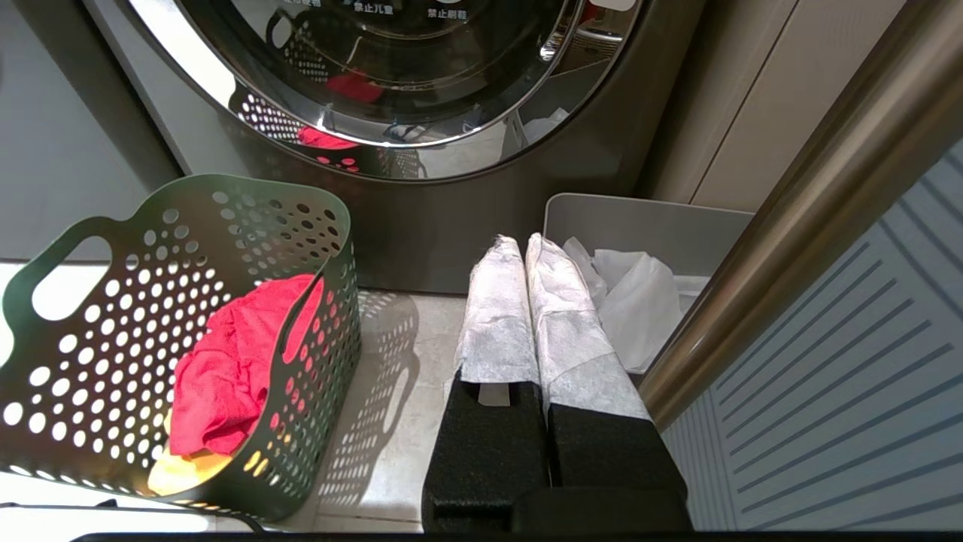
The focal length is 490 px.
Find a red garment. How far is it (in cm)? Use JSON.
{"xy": [222, 371], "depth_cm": 65.8}
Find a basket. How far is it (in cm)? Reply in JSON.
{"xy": [226, 232], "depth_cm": 72.0}
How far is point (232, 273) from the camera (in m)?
0.77
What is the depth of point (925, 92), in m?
0.19
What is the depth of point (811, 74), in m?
0.50
